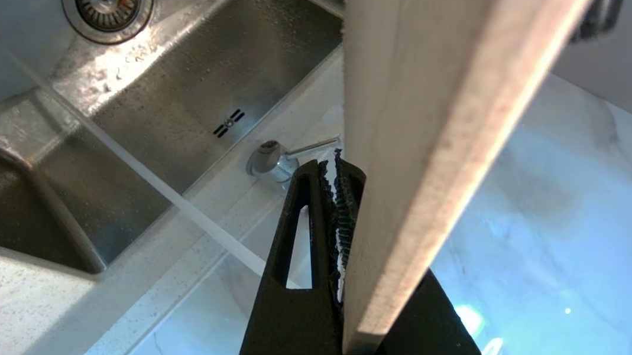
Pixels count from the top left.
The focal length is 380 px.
### Next: point [250, 41] or point [49, 120], which is closer to the camera?
point [49, 120]

### Checking: how far is point [617, 299] from my camera right now?
49.2 centimetres

### Tell me the distance from the viewpoint to the sink at [201, 91].
54.0 centimetres

